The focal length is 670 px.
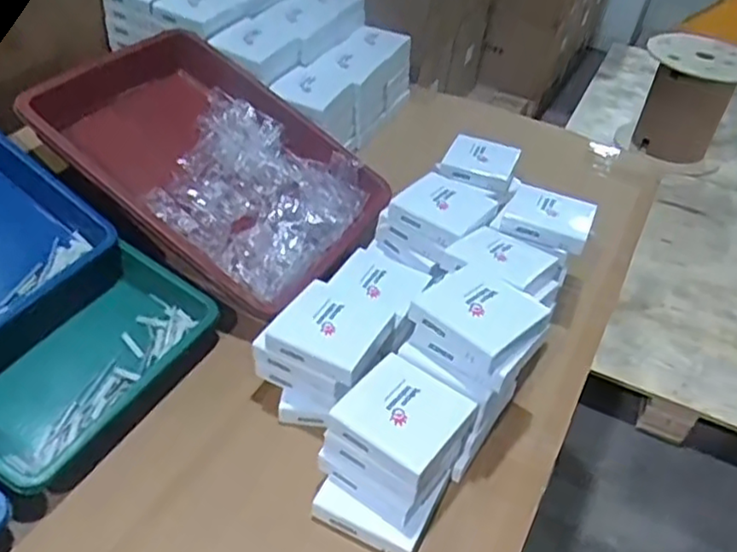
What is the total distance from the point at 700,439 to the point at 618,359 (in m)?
0.25

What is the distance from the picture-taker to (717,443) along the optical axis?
148.9cm

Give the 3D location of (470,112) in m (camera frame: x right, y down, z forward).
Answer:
(0.159, -0.255, 1.051)

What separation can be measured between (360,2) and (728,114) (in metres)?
1.97

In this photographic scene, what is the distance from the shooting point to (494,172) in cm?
79.1

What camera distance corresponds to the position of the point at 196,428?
59.0 centimetres

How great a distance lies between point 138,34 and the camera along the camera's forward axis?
855 millimetres

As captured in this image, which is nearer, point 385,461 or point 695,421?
point 385,461

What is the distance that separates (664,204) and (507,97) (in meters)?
0.54

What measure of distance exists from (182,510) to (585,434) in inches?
45.20

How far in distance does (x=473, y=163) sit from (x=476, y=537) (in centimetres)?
42.9

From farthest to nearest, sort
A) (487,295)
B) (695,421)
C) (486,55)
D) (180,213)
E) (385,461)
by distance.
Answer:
1. (486,55)
2. (695,421)
3. (180,213)
4. (487,295)
5. (385,461)

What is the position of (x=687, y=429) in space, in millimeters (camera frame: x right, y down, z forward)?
(703, 340, 1492)

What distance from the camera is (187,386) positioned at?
60.6 centimetres

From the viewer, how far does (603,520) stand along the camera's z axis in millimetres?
1361

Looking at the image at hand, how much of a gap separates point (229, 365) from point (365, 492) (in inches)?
7.18

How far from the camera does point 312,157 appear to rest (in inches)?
31.69

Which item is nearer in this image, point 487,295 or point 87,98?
point 487,295

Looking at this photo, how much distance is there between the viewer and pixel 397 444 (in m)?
0.50

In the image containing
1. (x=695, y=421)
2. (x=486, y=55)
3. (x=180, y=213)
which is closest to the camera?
(x=180, y=213)

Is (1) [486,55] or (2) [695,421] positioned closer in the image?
(2) [695,421]

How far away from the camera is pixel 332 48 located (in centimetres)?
86.1

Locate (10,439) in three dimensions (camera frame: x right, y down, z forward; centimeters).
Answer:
(-29.1, 13.4, 54.7)
